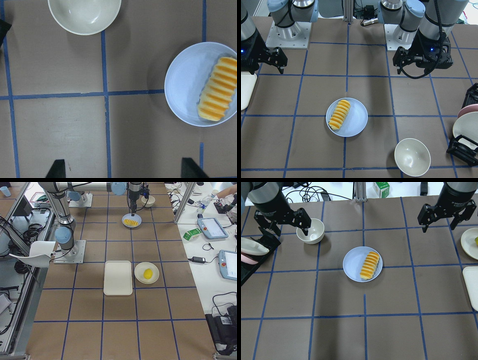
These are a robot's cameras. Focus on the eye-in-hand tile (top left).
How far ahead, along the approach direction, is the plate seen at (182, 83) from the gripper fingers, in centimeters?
Approximately 31.7 cm.
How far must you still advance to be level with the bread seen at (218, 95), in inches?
About 10.9 in.
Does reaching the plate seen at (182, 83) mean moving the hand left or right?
Right.
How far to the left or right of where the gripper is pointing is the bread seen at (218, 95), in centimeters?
My estimate is 23.9 cm to the right.
